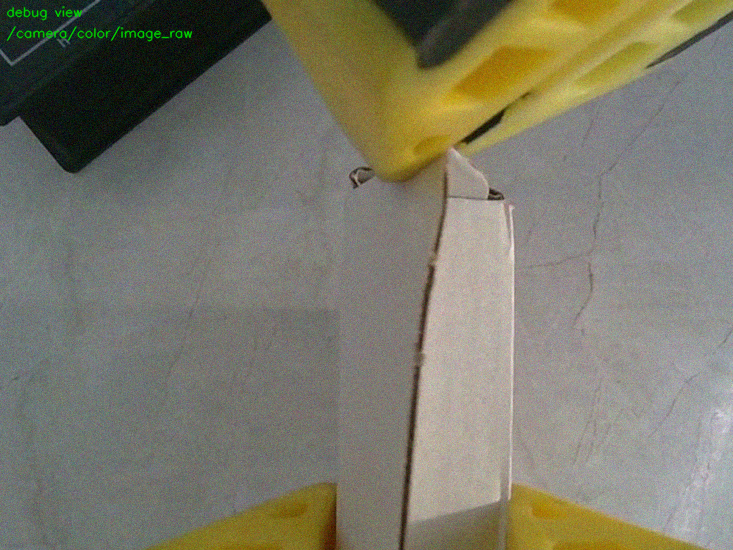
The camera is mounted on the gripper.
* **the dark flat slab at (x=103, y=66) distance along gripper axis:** 16.0 centimetres
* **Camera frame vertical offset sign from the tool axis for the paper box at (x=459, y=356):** up
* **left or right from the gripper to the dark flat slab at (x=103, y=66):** left
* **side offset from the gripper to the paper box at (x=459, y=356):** right: 0.6 centimetres
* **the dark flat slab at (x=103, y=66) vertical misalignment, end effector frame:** up: 7.3 centimetres
